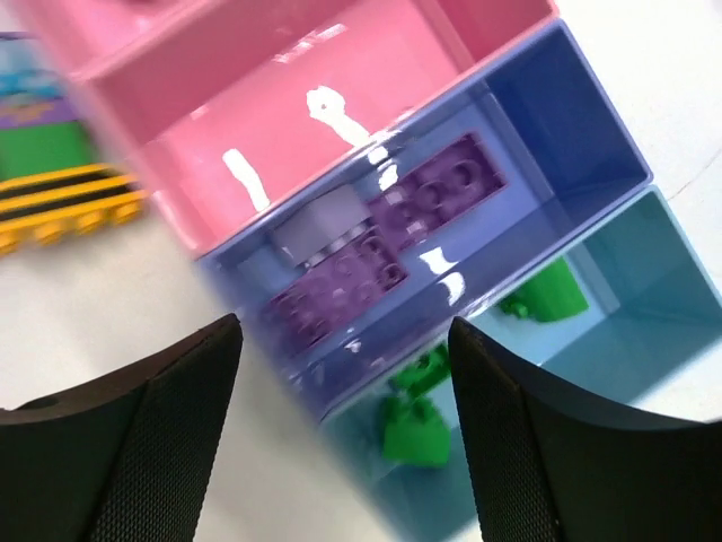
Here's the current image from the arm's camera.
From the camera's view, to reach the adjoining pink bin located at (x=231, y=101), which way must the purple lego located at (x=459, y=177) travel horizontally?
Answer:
left
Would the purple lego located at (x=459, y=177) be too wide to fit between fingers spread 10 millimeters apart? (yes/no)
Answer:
yes
